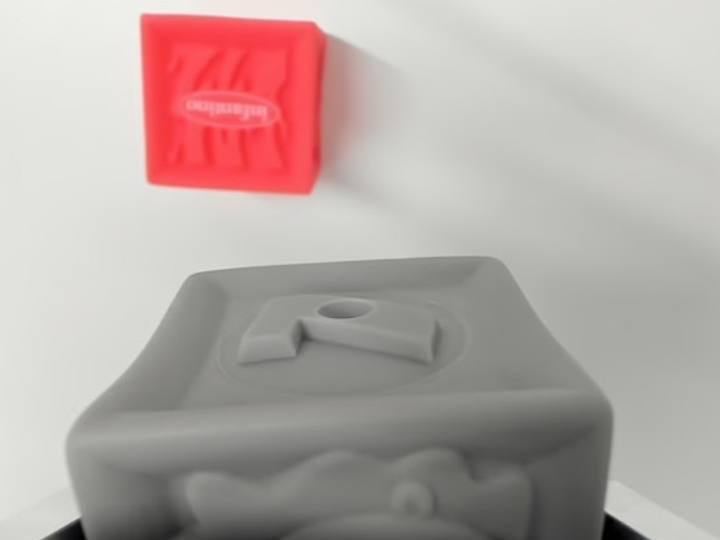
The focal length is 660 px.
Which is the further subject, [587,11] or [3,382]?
[3,382]

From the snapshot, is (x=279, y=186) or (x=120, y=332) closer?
(x=279, y=186)

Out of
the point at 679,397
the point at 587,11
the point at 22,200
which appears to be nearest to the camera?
the point at 587,11

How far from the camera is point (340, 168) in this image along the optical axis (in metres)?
0.266

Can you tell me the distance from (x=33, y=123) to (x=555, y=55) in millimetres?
206

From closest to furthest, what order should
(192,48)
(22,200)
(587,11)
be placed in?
(192,48) → (587,11) → (22,200)

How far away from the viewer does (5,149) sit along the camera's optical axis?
0.266m

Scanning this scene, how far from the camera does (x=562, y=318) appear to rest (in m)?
0.284

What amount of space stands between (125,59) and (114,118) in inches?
0.92

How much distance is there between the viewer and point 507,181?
26.7 cm

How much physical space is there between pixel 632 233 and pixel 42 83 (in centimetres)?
24.4

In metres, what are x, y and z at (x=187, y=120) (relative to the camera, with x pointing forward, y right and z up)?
(0.213, -0.056, 0.048)

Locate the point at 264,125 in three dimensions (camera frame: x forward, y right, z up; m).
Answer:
(0.212, -0.031, 0.047)

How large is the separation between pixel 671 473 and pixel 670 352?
2.39 inches

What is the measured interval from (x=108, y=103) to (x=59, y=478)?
0.570ft

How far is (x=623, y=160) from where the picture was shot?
10.41 inches

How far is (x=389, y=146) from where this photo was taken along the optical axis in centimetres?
26.4

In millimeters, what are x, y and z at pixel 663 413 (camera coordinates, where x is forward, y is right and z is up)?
(296, 136, -64)

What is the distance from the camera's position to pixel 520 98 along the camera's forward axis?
10.15 inches

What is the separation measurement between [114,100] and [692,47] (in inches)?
8.83

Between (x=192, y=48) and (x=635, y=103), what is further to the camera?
(x=635, y=103)

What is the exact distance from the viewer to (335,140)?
0.864 feet

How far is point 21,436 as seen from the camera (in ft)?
0.993
